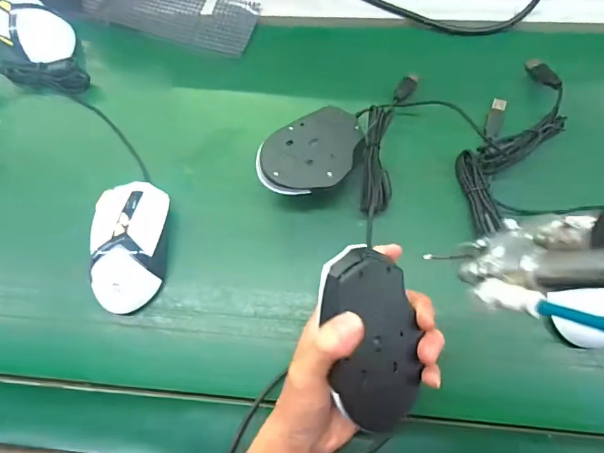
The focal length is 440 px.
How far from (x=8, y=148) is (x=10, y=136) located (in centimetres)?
1.5

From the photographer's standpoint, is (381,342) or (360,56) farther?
(360,56)

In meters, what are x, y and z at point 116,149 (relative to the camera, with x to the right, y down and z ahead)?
(-0.200, -0.083, 0.463)

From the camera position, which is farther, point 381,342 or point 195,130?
point 195,130

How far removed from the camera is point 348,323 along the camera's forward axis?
0.268 metres

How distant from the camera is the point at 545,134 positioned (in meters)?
0.434

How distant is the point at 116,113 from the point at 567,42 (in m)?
0.507

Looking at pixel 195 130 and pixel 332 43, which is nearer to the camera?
pixel 195 130

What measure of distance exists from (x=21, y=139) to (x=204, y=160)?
0.690ft

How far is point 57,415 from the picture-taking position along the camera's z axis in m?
0.406

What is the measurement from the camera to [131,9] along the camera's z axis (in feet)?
1.702

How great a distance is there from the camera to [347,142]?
1.355ft

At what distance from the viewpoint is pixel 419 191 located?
1.446ft

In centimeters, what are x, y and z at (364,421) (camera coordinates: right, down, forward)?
(4.0, 12.8, 28.7)

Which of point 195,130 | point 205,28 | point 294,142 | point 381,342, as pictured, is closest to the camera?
point 381,342

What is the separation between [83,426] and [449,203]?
408 mm

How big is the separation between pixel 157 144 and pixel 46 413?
28.6cm

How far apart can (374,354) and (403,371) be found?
30mm

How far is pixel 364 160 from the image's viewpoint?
410mm

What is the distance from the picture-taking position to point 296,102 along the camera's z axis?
1.544 ft

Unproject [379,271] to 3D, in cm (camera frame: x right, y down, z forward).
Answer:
(5.0, 3.0, 28.9)

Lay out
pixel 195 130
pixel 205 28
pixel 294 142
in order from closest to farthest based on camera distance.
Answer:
1. pixel 294 142
2. pixel 195 130
3. pixel 205 28

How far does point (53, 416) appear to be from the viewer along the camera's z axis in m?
0.404
